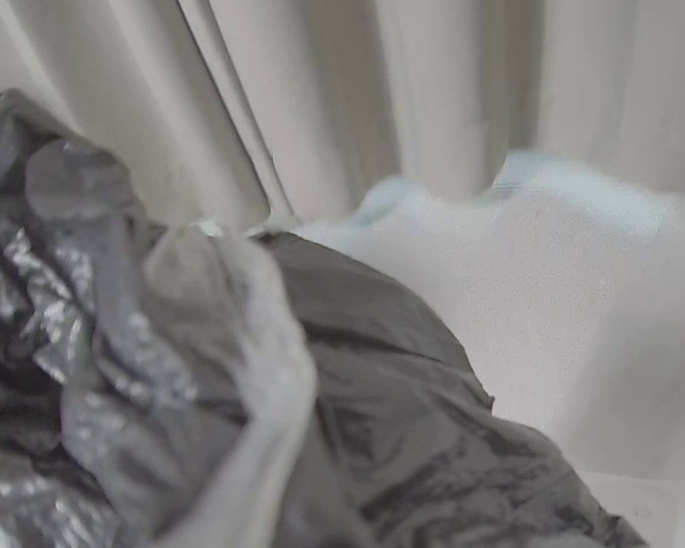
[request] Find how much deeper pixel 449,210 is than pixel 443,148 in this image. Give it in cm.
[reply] 6.7 cm
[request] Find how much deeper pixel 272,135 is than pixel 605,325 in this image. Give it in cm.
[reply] 10.7 cm
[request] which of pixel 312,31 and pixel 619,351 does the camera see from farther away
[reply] Pixel 312,31
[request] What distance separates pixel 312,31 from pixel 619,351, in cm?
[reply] 38.3 cm
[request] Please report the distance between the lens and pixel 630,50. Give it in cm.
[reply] 30.6 cm
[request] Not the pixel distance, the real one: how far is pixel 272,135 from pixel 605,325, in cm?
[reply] 36.7 cm
